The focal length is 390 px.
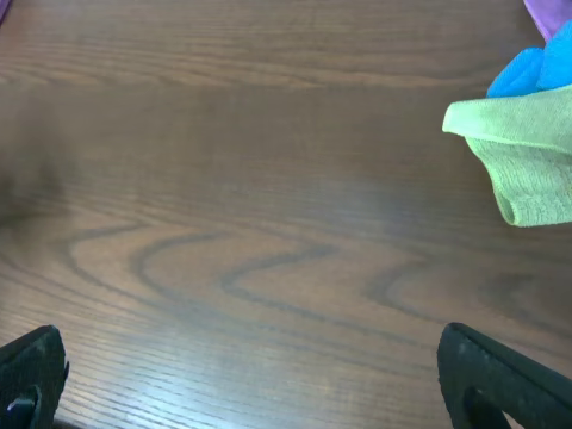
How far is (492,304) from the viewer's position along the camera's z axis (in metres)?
0.334

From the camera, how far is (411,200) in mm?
372

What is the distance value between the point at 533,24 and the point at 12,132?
2.030 feet

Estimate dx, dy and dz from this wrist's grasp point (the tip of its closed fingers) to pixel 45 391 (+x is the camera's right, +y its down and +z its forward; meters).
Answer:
(-0.044, 0.006, -0.012)

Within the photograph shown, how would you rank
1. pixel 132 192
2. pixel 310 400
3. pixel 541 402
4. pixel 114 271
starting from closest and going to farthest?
pixel 541 402
pixel 310 400
pixel 114 271
pixel 132 192

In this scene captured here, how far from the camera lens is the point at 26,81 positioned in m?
0.498

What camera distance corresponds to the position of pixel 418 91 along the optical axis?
41.1 centimetres

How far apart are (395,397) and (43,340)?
30.0cm

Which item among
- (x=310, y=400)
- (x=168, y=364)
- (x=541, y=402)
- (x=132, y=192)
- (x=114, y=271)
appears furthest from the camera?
(x=132, y=192)

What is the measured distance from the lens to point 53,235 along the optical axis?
411mm

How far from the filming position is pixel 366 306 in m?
0.345

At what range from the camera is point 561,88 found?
34.3 cm

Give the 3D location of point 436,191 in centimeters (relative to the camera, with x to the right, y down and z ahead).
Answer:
(13.8, -2.1, 37.2)

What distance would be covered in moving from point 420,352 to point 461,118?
213 millimetres

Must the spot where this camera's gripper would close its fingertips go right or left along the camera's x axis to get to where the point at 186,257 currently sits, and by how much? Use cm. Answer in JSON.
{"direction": "left", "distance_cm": 9.0}

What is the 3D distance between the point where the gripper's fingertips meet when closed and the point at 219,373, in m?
0.274

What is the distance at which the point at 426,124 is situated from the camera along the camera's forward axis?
397 millimetres

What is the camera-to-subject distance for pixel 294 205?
1.267 ft

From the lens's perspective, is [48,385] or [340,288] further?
[340,288]

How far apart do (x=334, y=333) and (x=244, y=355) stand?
0.082 meters

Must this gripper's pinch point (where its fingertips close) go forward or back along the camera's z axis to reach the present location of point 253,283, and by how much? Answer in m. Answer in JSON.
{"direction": "forward", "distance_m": 0.271}

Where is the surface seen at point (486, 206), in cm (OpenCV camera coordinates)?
(17.7, -0.7, 36.2)

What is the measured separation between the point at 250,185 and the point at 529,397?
1.128 ft

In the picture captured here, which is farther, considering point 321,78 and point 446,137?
point 321,78

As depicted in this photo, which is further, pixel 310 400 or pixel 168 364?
pixel 168 364

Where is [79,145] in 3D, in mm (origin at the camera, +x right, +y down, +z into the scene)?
(-253, -84, 448)

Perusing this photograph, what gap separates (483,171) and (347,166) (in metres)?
0.121
